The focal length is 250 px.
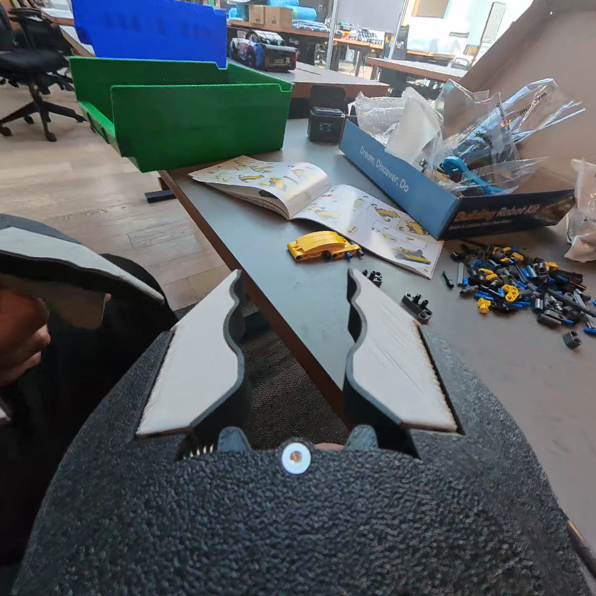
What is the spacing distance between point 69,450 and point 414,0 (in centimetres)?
697.4

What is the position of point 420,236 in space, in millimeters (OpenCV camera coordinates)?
(160, -80, 327)

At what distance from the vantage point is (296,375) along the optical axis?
35.54 inches

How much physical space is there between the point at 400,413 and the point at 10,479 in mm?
283

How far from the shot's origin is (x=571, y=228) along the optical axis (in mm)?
317

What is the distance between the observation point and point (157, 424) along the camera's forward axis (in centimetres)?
6.2

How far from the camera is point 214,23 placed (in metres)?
0.546

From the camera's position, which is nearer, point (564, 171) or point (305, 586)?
point (305, 586)

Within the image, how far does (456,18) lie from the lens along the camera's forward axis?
372.8 cm

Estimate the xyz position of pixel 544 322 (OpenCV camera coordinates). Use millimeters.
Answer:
(236, 23, 241)

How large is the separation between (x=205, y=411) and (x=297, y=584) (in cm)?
3.8

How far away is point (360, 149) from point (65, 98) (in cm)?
429.5

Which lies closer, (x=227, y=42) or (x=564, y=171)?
(x=564, y=171)

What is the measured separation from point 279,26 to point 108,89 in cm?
295.7

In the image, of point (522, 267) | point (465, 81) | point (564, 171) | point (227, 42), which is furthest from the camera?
point (227, 42)

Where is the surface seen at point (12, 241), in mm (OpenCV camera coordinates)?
(-161, -32, 143)

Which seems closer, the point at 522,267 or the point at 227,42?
the point at 522,267

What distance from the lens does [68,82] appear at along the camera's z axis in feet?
9.808

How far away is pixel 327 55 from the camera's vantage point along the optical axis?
248.0 centimetres

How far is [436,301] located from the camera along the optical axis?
0.251m

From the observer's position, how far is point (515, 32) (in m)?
0.453

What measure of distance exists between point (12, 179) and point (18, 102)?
200.7cm

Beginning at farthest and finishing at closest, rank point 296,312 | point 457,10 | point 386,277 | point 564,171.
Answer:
point 457,10, point 564,171, point 386,277, point 296,312
